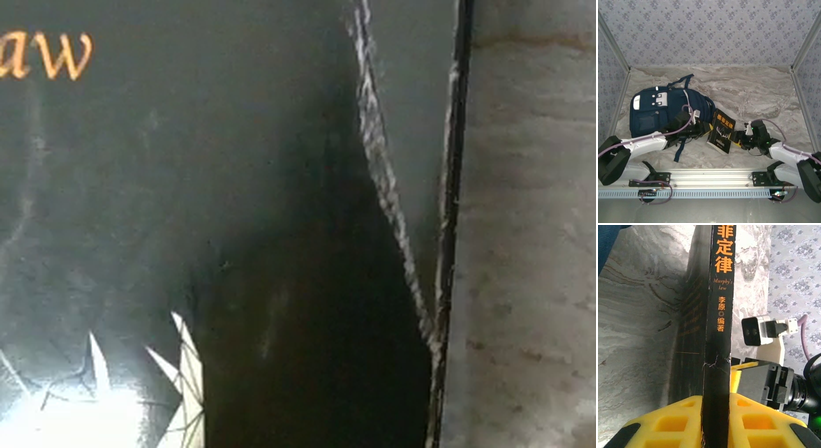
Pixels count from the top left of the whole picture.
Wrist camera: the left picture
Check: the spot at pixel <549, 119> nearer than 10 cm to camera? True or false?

True.

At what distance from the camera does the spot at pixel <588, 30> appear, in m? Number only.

0.076

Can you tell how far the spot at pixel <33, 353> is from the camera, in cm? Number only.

10.1

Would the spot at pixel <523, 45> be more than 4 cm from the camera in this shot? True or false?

True.

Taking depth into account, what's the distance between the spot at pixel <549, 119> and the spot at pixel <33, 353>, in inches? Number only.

3.1

